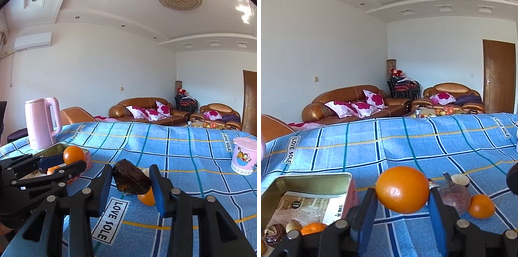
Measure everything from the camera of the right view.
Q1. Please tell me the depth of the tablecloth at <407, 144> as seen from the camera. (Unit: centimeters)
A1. 39.1

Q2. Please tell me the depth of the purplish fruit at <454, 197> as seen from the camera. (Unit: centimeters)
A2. 18.8

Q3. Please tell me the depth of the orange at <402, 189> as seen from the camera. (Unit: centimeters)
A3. 10.6

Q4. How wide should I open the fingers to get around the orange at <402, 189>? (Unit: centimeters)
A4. 3.8

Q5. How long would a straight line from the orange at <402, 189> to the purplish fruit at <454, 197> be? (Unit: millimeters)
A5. 108

